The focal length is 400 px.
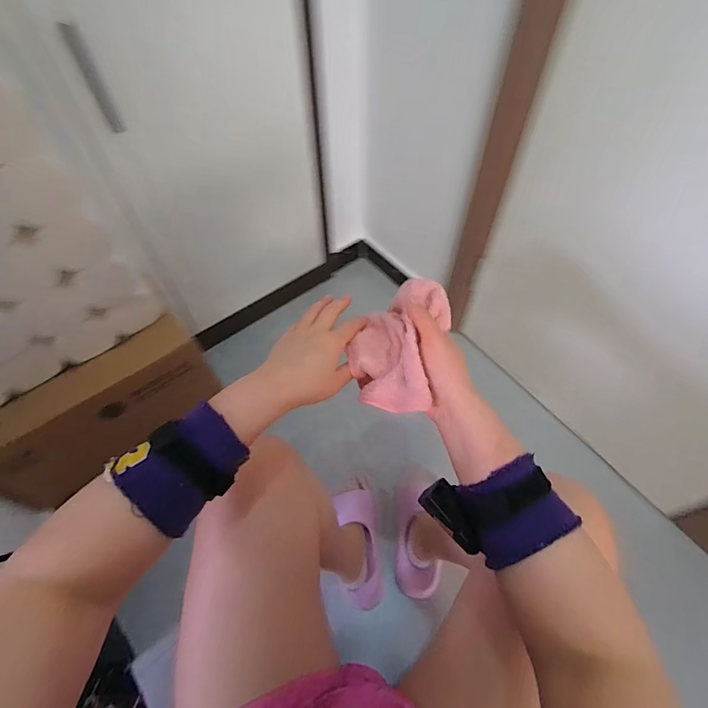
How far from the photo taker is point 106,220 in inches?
24.72

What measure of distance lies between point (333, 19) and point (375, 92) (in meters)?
0.185

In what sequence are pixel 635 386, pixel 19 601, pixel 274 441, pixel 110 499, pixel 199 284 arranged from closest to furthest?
pixel 19 601 < pixel 110 499 < pixel 274 441 < pixel 635 386 < pixel 199 284

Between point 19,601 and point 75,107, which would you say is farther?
point 75,107

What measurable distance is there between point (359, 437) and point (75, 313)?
0.663 metres

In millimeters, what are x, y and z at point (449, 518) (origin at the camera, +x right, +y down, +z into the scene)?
(94, 161, 396)

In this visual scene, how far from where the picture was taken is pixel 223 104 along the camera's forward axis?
0.794 meters

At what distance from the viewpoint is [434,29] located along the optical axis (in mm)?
866

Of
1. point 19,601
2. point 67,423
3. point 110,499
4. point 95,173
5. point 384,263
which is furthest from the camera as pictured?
point 384,263

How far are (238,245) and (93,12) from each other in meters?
0.520

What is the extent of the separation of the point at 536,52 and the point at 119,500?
0.793 metres

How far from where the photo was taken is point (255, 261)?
1.102 metres

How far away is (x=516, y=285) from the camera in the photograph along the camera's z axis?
38.65 inches

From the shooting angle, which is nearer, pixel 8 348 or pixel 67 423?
pixel 8 348

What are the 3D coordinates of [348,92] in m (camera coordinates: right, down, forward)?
(-0.013, -0.585, 0.905)

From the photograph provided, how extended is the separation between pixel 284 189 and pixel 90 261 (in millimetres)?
506

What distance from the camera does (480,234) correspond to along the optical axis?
91.2 centimetres

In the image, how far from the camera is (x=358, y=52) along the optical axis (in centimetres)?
86.0

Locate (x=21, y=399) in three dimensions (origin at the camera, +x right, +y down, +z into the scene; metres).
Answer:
(-0.602, 0.082, 0.732)

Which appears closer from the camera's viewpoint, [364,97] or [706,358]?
[706,358]

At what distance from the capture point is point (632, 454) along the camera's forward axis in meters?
0.910

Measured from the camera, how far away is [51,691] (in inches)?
10.66

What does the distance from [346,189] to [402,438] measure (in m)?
0.675
